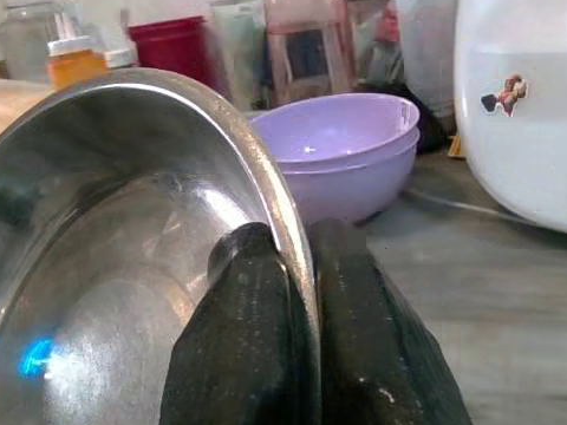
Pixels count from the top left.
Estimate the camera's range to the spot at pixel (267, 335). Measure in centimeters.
6.2 centimeters
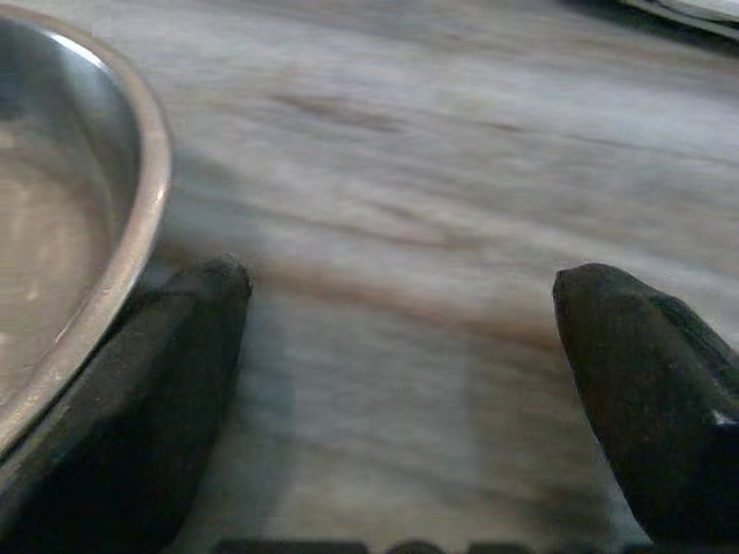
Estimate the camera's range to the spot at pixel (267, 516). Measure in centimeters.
7.5 centimeters
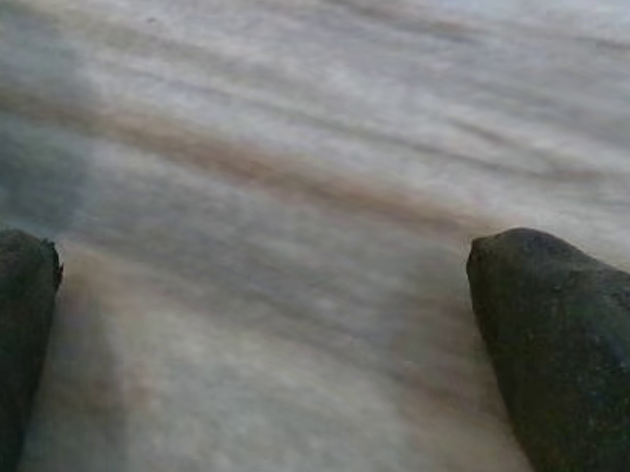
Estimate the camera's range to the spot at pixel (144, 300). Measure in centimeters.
9.8 centimeters
